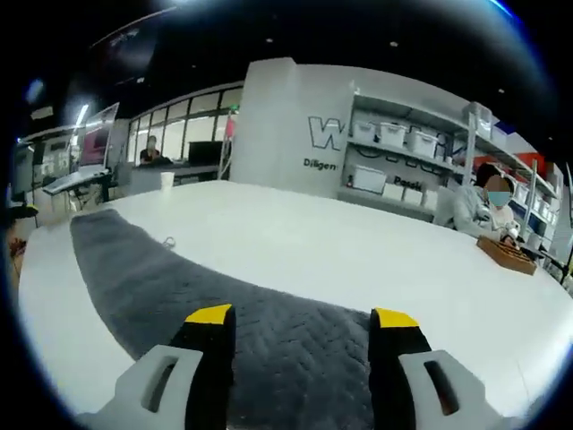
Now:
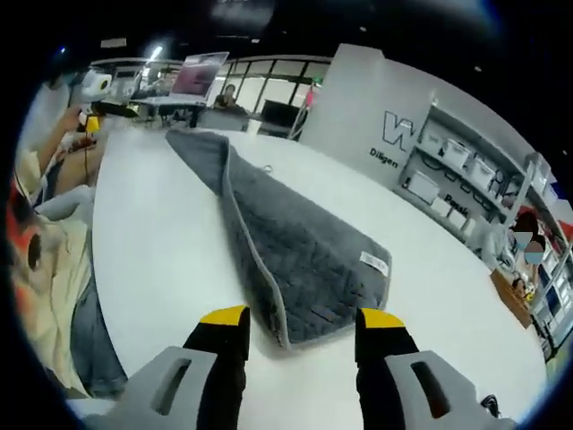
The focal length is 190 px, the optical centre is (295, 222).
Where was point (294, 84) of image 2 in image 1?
[213, 118]
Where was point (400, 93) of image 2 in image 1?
[319, 94]
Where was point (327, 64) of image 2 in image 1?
[240, 87]
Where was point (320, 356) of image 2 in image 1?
out of view
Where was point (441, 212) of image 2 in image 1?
[395, 197]
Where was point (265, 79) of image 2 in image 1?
[185, 121]
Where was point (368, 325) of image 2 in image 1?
on the gripper
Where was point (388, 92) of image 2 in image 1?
[306, 97]
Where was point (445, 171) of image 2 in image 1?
[385, 155]
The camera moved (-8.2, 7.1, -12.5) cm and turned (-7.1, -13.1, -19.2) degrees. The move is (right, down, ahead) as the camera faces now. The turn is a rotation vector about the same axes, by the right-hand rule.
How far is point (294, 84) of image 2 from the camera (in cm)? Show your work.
Same point in image 1: (213, 118)
Lens distortion: too large to triangulate
Depth ≈ 330.5 cm
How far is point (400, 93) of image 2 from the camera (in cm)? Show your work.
Same point in image 1: (319, 94)
Lens distortion: too large to triangulate
Depth ≈ 192.6 cm
